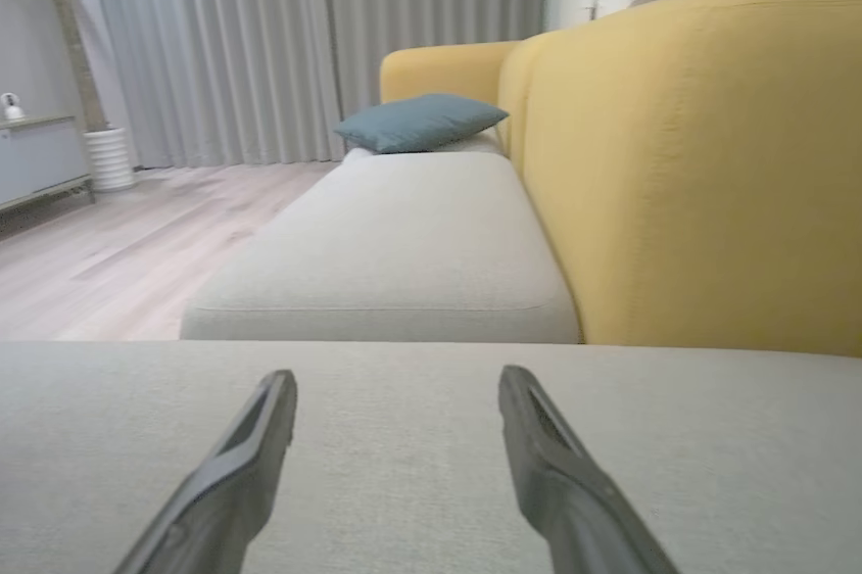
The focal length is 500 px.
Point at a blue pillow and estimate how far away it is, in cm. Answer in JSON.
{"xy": [410, 126], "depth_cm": 164.0}
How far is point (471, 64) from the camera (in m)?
2.567
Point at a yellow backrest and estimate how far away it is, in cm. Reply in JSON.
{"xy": [745, 121], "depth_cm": 45.0}
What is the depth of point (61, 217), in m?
2.743
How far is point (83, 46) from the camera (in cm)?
300.7
